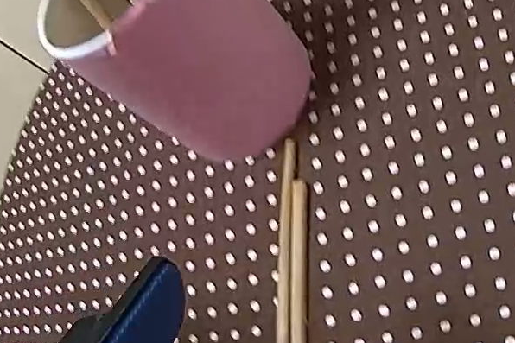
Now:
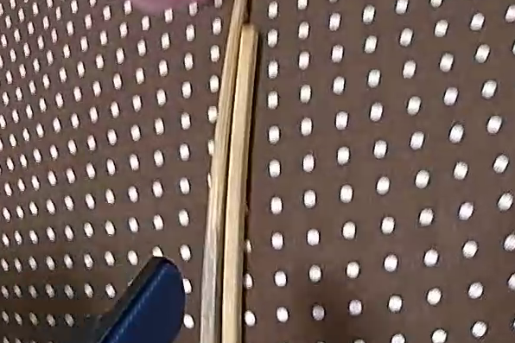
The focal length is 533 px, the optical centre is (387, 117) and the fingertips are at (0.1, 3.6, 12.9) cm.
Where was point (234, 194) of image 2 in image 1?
[296, 314]
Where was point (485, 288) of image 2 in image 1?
out of view
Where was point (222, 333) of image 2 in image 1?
out of view
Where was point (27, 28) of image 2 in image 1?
[98, 163]
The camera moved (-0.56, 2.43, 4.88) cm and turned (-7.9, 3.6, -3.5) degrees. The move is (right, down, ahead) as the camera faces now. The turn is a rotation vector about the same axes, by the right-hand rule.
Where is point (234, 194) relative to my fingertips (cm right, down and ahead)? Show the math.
Same point in image 1: (296, 314)
Lens distortion: too large to triangulate
Depth by eye ≈ 16.2 cm
Right of the camera ≈ -4.8 cm
Down from the camera ≈ 2.4 cm
Offset = (right, down, depth) − fingertips = (-4.8, 2.4, 16.2) − (0.1, 3.6, 12.9) = (-4.9, -1.2, 3.3) cm
Between the fingers? no
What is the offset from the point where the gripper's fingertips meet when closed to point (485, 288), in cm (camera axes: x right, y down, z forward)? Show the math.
Same point in image 1: out of view, so can't triangulate
Depth by eye ≈ 14.1 cm
Right of the camera ≈ 2.7 cm
Down from the camera ≈ 4.7 cm
Offset = (right, down, depth) − fingertips = (2.7, 4.7, 14.1) − (0.1, 3.6, 12.9) = (2.6, 1.1, 1.2) cm
Between the fingers? maybe
